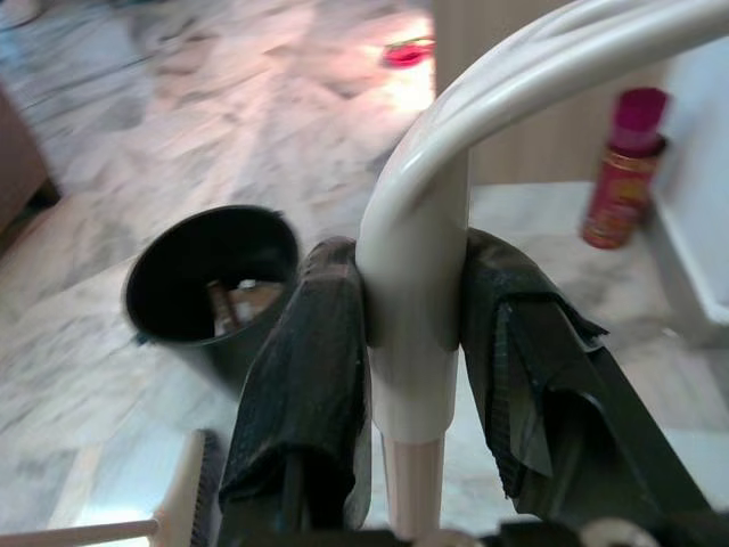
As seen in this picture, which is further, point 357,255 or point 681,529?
point 357,255

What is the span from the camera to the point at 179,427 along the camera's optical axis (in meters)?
0.831

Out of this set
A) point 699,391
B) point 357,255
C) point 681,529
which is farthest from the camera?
point 699,391

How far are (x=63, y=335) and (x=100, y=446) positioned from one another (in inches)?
12.40

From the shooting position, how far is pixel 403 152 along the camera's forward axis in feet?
0.227

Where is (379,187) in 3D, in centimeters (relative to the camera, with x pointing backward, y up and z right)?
(-7.4, 1.3, 0.2)

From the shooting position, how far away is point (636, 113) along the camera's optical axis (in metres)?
0.768

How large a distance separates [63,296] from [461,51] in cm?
104.7

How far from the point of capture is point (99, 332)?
1.009 metres

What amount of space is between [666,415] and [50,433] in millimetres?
1088

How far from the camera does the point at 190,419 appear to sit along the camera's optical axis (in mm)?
837

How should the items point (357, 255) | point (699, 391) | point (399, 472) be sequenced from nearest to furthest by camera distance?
point (357, 255) < point (399, 472) < point (699, 391)

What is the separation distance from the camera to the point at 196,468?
29.98 inches

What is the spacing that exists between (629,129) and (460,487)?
640 millimetres

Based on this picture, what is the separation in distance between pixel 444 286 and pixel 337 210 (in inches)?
41.69

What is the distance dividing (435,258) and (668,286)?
93.3 cm

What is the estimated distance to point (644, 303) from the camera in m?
0.840

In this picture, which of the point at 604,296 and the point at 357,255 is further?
the point at 604,296

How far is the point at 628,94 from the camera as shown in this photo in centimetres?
77.5

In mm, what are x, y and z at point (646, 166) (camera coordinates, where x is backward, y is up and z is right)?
(-787, 173, 481)

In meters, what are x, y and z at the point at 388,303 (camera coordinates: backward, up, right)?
(-0.084, -0.006, 0.004)

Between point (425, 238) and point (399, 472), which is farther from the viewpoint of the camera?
point (399, 472)

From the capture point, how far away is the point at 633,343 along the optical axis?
0.803m
